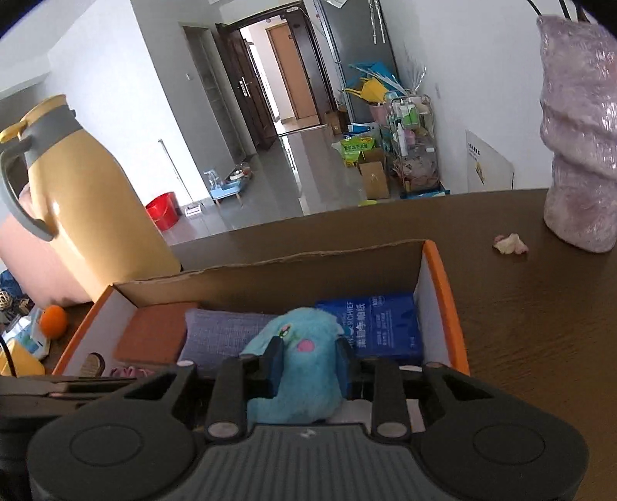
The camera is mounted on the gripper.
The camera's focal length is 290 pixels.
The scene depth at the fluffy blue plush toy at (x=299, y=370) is 0.136 m.
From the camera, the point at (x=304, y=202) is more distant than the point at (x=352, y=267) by 2.044 m.
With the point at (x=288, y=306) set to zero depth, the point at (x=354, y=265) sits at -0.033 m.
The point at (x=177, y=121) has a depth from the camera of 2.121 m.
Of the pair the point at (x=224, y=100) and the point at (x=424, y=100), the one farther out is the point at (x=224, y=100).
